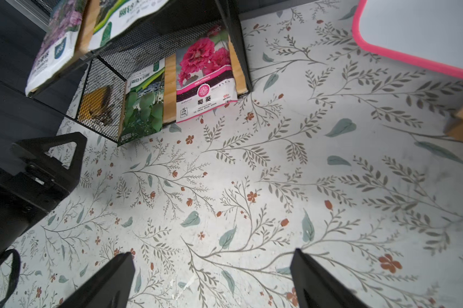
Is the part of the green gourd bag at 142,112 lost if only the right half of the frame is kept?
yes
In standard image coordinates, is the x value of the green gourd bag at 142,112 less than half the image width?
yes
